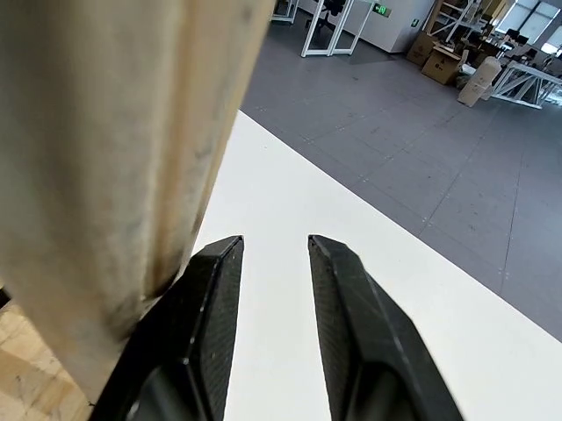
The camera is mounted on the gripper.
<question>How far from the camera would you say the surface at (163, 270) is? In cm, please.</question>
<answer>6.5 centimeters</answer>
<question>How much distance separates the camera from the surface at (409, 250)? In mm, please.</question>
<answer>310 millimeters</answer>
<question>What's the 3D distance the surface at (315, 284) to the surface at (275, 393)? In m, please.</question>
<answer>0.130 meters</answer>
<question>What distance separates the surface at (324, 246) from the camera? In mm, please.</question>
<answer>83 millimeters</answer>
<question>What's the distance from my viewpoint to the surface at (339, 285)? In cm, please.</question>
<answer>6.6 centimeters</answer>
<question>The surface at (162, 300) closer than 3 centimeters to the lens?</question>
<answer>No</answer>
